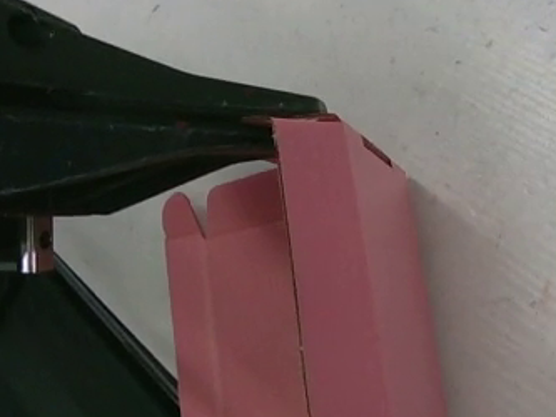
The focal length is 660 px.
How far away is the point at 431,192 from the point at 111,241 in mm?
175

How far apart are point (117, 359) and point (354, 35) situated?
0.191 m

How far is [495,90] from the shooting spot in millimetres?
230

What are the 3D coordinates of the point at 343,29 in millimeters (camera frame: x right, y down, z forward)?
(27, -74, 271)

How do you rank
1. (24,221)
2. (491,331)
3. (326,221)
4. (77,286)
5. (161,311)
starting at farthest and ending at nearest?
(77,286) → (161,311) → (491,331) → (24,221) → (326,221)

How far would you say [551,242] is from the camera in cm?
21.3

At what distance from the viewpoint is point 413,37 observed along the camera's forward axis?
25.2cm

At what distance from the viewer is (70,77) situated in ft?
0.502

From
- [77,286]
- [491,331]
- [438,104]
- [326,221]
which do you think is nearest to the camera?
[326,221]

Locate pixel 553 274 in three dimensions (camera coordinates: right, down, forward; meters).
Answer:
(0.092, 0.022, 0.211)

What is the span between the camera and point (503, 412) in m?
0.216

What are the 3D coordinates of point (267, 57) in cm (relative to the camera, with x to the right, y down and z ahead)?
(-0.4, -6.6, 29.2)

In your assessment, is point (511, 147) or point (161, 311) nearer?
point (511, 147)

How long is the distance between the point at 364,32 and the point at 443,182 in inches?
2.82

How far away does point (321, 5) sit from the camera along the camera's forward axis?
27.9 cm

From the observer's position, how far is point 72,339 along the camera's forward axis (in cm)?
34.7

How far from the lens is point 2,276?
380 mm

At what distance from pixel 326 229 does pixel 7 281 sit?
10.50 inches

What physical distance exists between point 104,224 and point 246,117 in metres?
0.192

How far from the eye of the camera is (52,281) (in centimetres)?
36.1

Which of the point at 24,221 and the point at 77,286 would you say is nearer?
the point at 24,221

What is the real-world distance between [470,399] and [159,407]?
0.491 feet

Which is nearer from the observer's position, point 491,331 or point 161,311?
point 491,331
